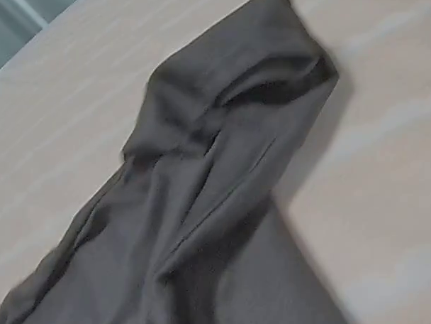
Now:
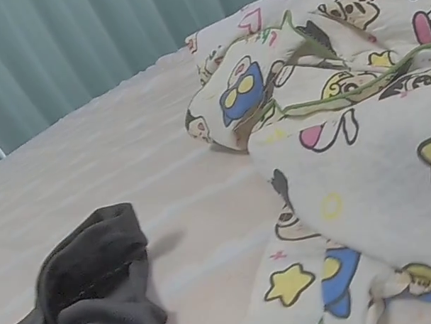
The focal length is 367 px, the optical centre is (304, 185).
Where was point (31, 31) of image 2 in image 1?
out of view
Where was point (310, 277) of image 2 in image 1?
out of view
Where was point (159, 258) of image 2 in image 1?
[320, 36]
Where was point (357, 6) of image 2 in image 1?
out of view
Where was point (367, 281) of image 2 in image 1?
out of view
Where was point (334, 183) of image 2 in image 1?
out of view
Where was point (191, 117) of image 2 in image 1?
out of view
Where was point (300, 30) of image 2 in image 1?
out of view
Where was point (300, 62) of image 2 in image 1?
out of view
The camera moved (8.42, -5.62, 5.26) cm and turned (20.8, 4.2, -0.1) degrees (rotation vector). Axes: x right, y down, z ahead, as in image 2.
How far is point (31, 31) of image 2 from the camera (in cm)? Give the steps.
Match in image 1: out of view, so can't triangulate
Estimated depth ≈ 108.5 cm
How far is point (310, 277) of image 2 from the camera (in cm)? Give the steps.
Match in image 1: out of view, so can't triangulate
Estimated depth ≈ 14.8 cm
